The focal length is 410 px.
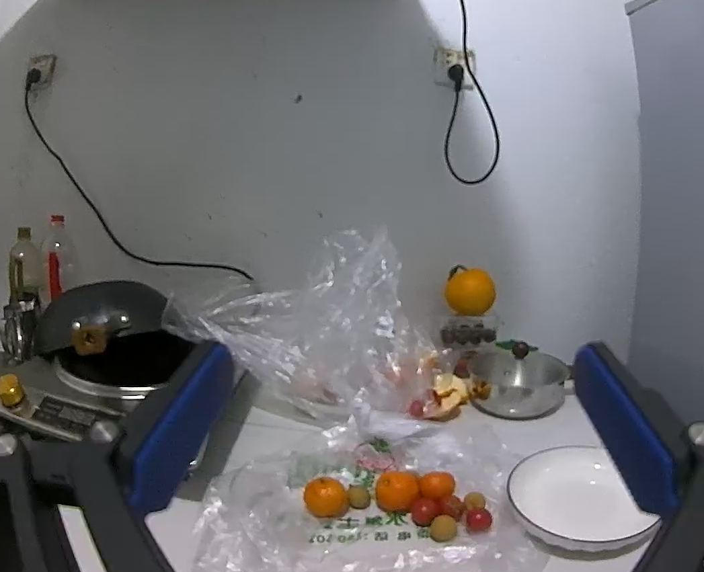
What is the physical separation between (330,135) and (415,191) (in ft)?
0.676

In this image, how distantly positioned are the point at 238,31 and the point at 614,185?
964 mm

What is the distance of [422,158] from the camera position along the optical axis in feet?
2.635

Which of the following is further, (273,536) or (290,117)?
(290,117)

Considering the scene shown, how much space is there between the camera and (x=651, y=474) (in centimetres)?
6.3

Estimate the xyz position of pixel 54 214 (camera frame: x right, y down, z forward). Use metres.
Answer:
(-0.613, -0.117, 0.669)

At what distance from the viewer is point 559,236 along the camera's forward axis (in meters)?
0.861

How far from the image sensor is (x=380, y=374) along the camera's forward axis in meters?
0.551

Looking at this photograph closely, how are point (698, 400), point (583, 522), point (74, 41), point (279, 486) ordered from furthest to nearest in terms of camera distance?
point (74, 41)
point (698, 400)
point (279, 486)
point (583, 522)

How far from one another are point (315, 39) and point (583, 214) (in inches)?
29.02

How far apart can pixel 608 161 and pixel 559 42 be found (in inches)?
12.98

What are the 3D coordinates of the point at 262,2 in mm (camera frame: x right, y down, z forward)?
(-212, -595, 716)

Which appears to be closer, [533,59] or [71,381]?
[71,381]

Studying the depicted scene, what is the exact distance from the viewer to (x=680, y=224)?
56.6cm

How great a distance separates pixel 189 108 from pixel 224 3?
0.251m

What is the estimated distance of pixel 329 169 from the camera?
78.9cm

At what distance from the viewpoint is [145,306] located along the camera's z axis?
576mm

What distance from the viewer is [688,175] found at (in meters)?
0.531

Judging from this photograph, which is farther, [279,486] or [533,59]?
[533,59]

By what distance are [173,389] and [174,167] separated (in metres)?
0.777

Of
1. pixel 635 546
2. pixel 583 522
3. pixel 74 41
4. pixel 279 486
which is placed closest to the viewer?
pixel 635 546

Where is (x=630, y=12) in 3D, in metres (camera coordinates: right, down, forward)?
(0.580, -0.564, 0.573)

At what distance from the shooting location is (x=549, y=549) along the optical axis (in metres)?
0.292
